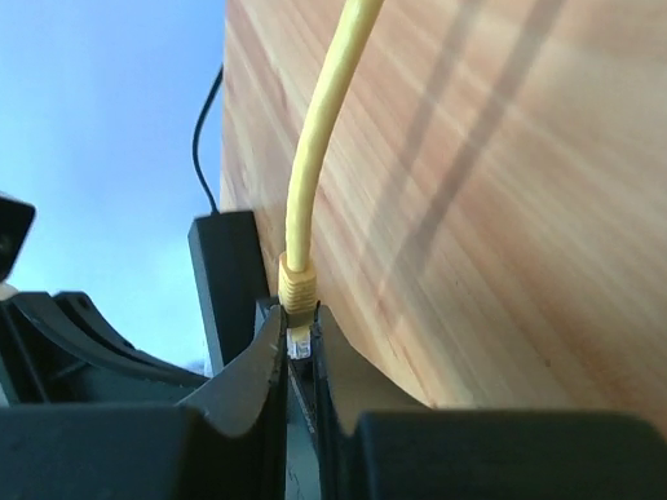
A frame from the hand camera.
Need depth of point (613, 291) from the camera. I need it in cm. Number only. 8.5
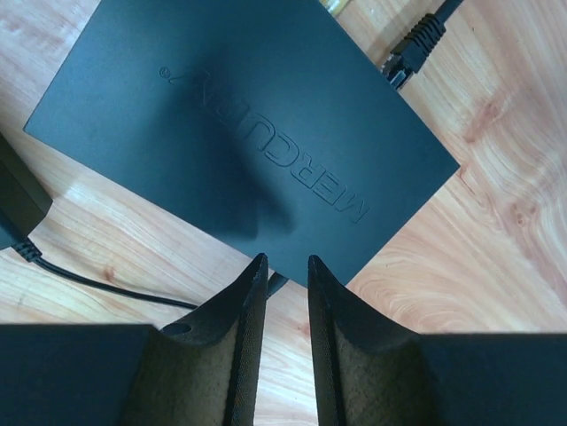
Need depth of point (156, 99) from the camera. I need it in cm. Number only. 12.1
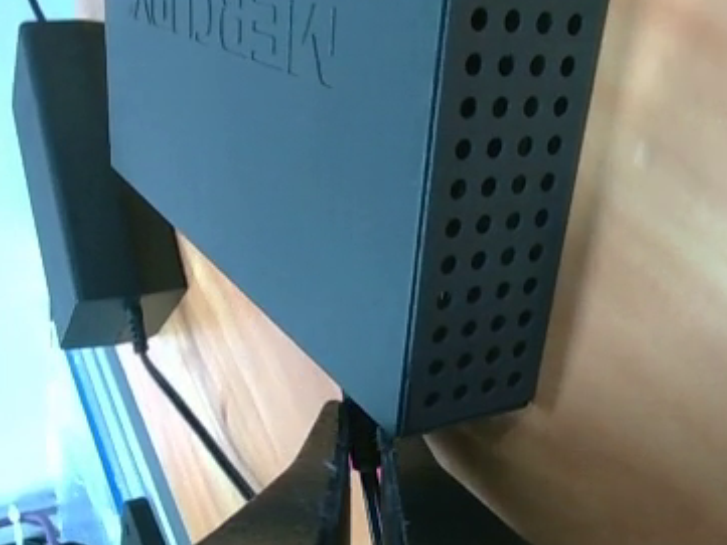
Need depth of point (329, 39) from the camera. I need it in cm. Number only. 10.7
